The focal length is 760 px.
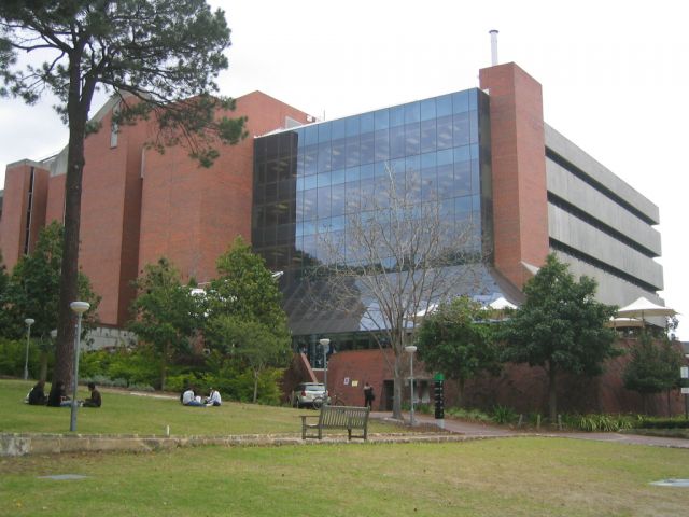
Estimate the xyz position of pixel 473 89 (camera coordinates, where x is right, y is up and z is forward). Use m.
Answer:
(7.83, 10.26, 46.28)

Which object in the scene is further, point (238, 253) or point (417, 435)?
point (238, 253)

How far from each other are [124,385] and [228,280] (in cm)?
718

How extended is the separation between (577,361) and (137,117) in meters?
18.2

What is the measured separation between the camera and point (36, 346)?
36.3 metres

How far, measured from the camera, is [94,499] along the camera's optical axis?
8.30m

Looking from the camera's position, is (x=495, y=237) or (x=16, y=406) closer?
(x=16, y=406)

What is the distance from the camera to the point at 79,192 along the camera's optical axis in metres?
23.0

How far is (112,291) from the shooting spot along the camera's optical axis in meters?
55.5

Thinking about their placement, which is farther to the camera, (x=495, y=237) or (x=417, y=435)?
(x=495, y=237)

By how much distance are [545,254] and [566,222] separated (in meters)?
6.69

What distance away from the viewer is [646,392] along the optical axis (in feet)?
103

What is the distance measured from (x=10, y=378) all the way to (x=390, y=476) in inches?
1106

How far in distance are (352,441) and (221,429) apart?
3.04 metres

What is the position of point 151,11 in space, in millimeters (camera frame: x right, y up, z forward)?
(-5800, 7416, 22812)

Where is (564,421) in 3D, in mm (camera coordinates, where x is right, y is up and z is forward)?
(8545, -6331, 29500)

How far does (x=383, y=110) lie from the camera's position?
50.5m

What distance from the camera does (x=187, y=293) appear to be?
38250 millimetres

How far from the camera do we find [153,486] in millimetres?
9281

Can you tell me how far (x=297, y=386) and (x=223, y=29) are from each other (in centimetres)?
2068

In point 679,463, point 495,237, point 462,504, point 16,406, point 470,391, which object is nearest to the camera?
point 462,504

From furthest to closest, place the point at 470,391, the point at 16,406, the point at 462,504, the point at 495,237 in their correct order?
the point at 495,237
the point at 470,391
the point at 16,406
the point at 462,504

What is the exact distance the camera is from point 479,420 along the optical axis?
30.3m
